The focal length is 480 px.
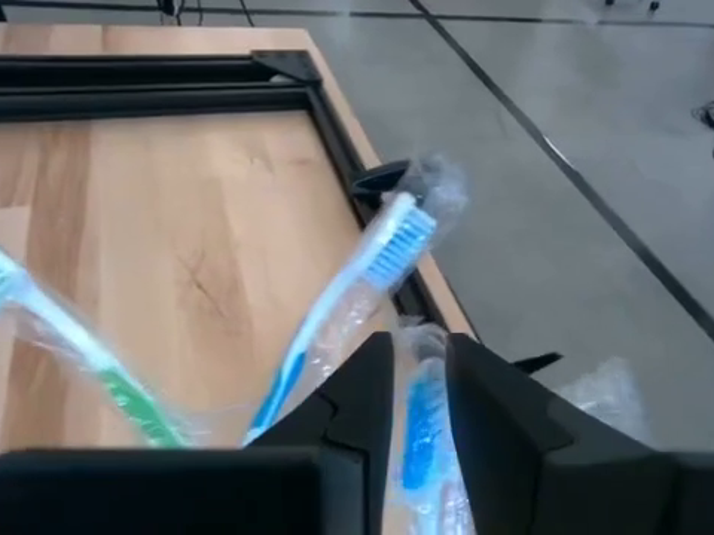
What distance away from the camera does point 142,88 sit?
0.434 metres

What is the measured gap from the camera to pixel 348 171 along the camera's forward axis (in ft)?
1.279

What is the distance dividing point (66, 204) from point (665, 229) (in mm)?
2092

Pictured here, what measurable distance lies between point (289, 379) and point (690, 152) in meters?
2.774

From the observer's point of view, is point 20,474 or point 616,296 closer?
point 20,474

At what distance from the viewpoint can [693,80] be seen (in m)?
2.879

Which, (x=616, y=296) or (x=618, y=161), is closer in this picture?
(x=616, y=296)

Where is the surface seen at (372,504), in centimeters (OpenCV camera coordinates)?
(0.2, 3.4, 6.8)

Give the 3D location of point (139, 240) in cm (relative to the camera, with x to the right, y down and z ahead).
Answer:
(-15.1, -1.9, 33.9)

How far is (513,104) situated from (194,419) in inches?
94.70

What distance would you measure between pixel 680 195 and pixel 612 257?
648mm

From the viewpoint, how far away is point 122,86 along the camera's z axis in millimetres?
436

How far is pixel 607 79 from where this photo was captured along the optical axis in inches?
106.50

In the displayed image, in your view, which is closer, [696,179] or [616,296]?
[616,296]

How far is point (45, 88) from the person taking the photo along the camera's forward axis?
41.9 cm

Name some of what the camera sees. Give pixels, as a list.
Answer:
- wrapped blue toothbrush (421, 424)

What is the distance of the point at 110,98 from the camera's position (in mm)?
417

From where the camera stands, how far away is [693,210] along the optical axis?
198.7 centimetres
